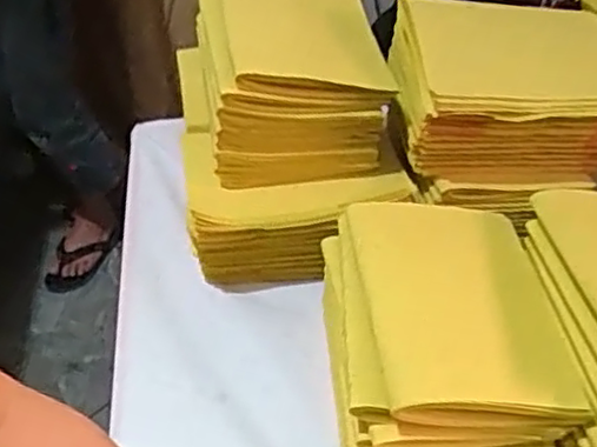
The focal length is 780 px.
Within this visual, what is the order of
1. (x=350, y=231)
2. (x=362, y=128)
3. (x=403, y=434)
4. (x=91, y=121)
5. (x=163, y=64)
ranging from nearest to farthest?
(x=403, y=434), (x=350, y=231), (x=362, y=128), (x=91, y=121), (x=163, y=64)

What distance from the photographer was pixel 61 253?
2018 millimetres

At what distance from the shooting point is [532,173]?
594mm

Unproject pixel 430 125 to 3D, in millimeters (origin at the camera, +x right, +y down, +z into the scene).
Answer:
(92, -68, 543)

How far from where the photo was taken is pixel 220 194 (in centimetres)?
59.6

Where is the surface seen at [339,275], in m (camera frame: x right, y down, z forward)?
(0.026, 0.033, 0.490)

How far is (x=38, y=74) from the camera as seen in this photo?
1688 mm

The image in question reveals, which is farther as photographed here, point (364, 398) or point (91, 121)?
point (91, 121)

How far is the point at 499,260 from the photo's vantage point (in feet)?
1.696

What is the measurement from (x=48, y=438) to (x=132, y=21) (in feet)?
5.514

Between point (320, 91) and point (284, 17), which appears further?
point (284, 17)

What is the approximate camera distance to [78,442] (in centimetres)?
32.5

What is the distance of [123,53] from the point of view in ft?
6.248

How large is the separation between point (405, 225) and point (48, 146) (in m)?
1.468

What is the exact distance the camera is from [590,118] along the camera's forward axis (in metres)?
0.547

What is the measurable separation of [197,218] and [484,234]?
0.199 metres

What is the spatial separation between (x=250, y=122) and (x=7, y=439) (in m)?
0.300

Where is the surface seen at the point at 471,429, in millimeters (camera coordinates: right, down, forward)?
(94, 112, 417)

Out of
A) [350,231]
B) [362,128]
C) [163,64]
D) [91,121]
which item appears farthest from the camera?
[163,64]

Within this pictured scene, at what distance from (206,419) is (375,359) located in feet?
0.462

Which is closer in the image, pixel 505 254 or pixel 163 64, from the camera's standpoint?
pixel 505 254

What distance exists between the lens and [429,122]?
1.774ft

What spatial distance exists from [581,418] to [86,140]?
152.7 centimetres
